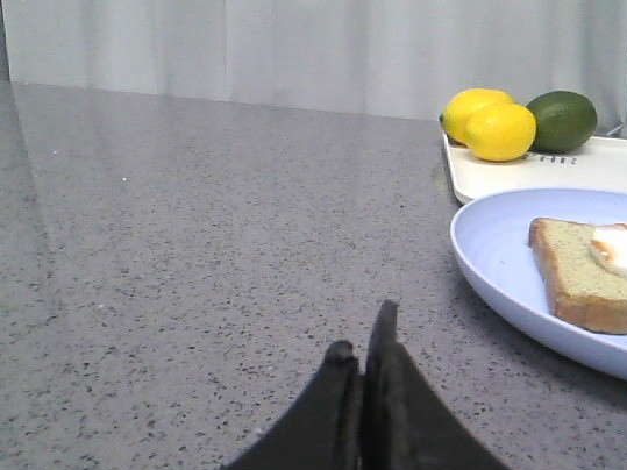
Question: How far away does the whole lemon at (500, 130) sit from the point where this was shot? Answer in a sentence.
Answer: The camera is 55.3 centimeters from the whole lemon at (500, 130).

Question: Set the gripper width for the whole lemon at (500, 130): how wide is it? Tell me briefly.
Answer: Roughly 6.9 centimeters.

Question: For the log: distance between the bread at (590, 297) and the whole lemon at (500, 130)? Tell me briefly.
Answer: 30.4 centimeters or so.

